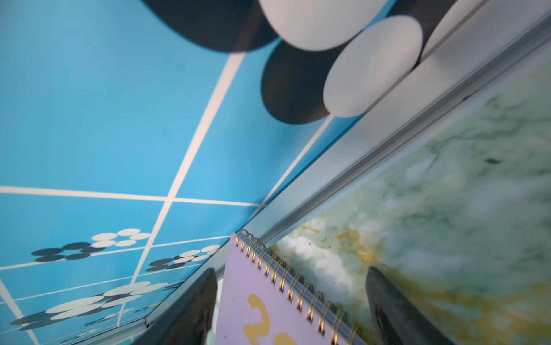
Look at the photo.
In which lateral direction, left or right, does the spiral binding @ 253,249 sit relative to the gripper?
left
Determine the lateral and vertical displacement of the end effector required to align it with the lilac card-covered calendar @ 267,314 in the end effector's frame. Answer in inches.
left by 0.6in, then down by 2.2in
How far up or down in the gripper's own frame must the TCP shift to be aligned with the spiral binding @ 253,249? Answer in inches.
down by 1.2in
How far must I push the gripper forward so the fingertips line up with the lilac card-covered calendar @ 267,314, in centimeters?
about 1.4cm
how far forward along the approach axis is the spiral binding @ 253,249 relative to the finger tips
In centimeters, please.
about 4.4cm
